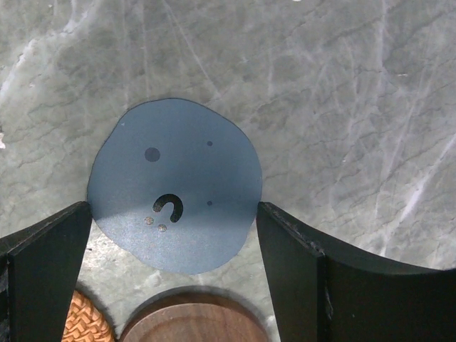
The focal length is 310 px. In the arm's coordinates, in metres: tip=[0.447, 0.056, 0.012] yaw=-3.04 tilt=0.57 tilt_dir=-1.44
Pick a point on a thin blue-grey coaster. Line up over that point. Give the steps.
Thin blue-grey coaster: pixel (175, 185)
Going straight down, the gripper lands at: (173, 207)
Gap right in the picture ≈ 0.001 m
Gap up in the picture ≈ 0.011 m
Picture right, in the arm's axes = (cos(yaw), sin(yaw)) = (cos(-3.04), sin(-3.04)) = (-0.995, -0.101)
Picture up, in the arm's axes = (-sin(yaw), cos(yaw)) = (0.101, -0.995)
Move = gap right × picture right + gap up × picture up = 0.001 × (-0.995, -0.101) + 0.011 × (0.101, -0.995) = (0.000, -0.011) m
New position = tip + move = (0.447, 0.056) + (0.000, -0.011) = (0.447, 0.045) m
Distance to move = √(0.000² + (-0.011)²) = 0.011 m
Lined up before moving (within 0.02 m)? 0.011 < 0.02, so yes
